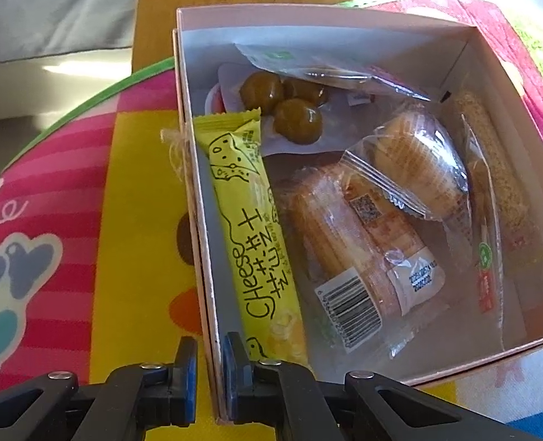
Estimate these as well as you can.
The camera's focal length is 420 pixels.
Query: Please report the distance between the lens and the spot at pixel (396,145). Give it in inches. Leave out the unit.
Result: 7.7
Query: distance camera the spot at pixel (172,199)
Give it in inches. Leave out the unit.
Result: 8.8
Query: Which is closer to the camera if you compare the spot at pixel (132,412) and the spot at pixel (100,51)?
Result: spot at pixel (132,412)
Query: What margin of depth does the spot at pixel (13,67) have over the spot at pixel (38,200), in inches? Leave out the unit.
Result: 16.0
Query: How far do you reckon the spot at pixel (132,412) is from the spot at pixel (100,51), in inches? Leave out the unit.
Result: 27.9
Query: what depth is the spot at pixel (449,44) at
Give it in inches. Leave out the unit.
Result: 9.0
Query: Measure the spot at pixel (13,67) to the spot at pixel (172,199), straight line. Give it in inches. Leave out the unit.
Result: 25.1
